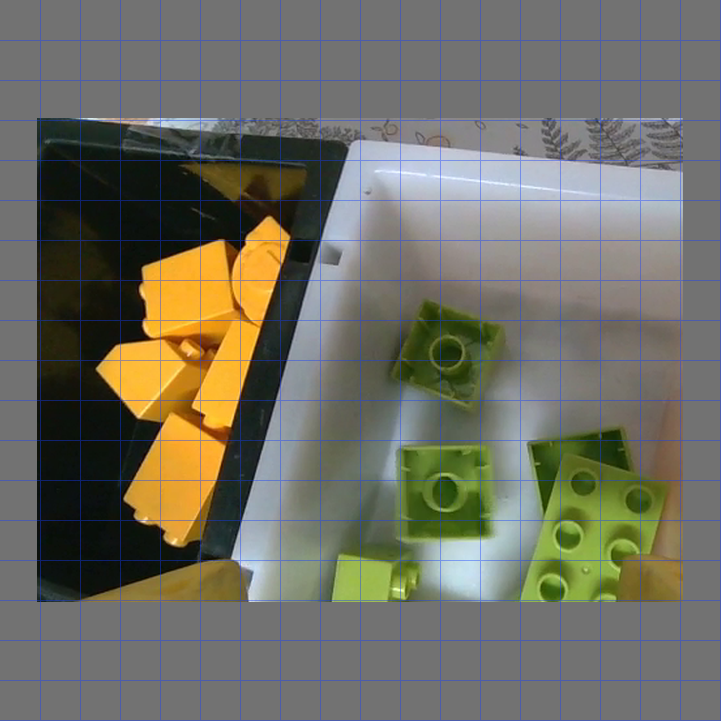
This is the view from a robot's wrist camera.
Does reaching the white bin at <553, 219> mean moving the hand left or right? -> Right.
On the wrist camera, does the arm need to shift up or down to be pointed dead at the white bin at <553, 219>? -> Up.
